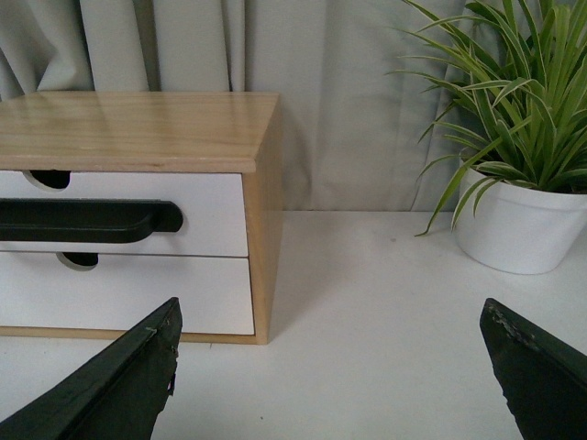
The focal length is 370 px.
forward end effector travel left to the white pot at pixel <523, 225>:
12.4 in
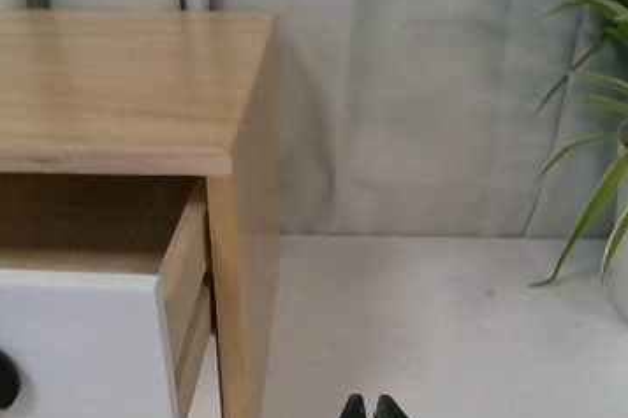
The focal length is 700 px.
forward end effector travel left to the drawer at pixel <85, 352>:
4.4 in
